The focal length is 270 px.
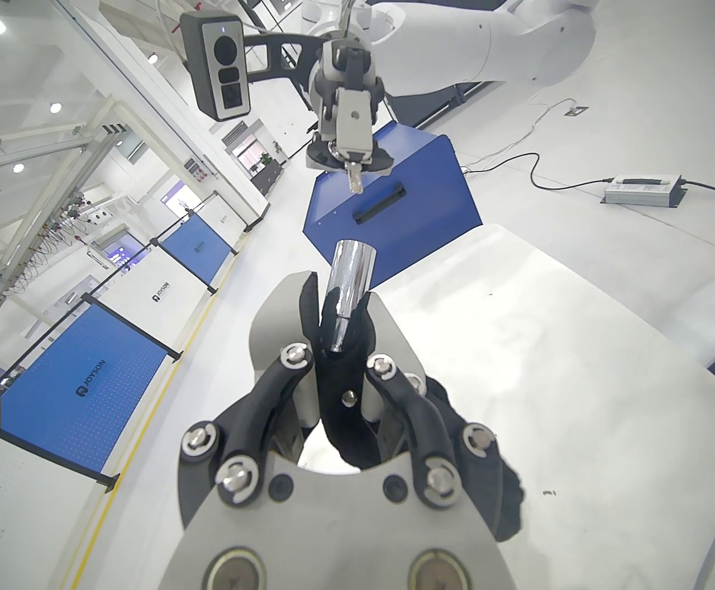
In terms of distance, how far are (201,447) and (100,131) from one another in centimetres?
664.7

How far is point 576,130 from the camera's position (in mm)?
1687

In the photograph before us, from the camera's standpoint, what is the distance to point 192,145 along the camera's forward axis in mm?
4930

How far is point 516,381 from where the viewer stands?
0.357 m

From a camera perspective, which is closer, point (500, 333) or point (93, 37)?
point (500, 333)

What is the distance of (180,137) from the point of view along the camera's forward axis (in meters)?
4.816

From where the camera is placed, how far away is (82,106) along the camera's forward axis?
163.25 inches

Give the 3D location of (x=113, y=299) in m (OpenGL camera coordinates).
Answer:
(-2.696, 0.000, -3.034)

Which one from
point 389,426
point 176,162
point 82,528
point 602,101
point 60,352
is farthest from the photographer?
point 176,162

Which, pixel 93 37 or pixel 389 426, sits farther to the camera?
pixel 93 37

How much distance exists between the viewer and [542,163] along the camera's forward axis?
5.485ft

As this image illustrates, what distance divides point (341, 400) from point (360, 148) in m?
0.142

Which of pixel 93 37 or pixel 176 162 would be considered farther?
pixel 176 162

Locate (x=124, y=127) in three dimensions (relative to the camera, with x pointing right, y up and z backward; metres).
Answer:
(-3.977, 3.137, -4.560)

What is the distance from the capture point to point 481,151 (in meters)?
2.288

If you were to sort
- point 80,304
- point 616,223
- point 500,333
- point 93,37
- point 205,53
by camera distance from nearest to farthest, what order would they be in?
point 205,53 → point 500,333 → point 616,223 → point 80,304 → point 93,37

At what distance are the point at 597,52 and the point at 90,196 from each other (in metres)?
7.957

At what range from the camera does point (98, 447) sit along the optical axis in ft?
7.135

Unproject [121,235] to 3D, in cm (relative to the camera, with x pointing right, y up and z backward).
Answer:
(-429.9, 124.9, -500.7)

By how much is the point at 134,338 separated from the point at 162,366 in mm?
480

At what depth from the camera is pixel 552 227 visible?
129.0 cm

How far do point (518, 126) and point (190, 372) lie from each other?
390.6cm

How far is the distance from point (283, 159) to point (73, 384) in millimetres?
6700
